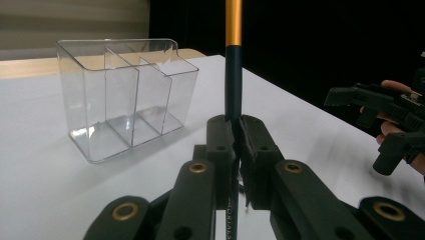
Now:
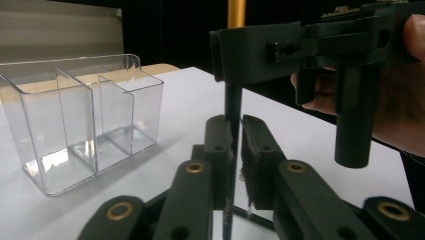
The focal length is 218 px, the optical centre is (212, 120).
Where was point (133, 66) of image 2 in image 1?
[170, 50]
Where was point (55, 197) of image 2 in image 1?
[97, 164]
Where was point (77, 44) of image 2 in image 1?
[105, 21]
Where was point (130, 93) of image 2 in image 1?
[170, 77]
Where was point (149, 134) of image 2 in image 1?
[179, 117]
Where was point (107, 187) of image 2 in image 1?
[140, 161]
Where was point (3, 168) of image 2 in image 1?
[52, 133]
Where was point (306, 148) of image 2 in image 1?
[326, 147]
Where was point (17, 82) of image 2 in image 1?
[73, 57]
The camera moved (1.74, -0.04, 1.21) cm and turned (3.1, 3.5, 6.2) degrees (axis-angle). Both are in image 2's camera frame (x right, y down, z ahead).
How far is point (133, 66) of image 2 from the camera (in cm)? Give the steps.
Same point in image 1: (170, 50)
Lens distortion: small
Corrected for the turn = (170, 50) rotated by (-3.1, -3.5, -6.2) degrees = (150, 67)
Shift in x = 150 − 133 = 17 px
Pixels from centre = 150 − 212 = -62 px
Depth = (focal length × move right − pixels from centre × move ahead) ÷ shift = (218 × 1.74 − (-62) × 1.21) ÷ 17 = (379.32 − (-75.02)) ÷ 17 = 454.34 ÷ 17 = 26.7 cm
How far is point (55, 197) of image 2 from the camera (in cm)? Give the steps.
Same point in image 1: (97, 164)
Lens distortion: small
Corrected for the turn = (97, 164) rotated by (-3.1, -3.5, -6.2) degrees = (84, 192)
Shift in x = 84 − 55 = 29 px
Pixels from centre = 84 − 212 = -128 px
Depth = (focal length × move right − pixels from centre × move ahead) ÷ shift = (218 × 1.74 − (-128) × 1.21) ÷ 29 = (379.32 − (-154.88)) ÷ 29 = 534.2 ÷ 29 = 18.4 cm
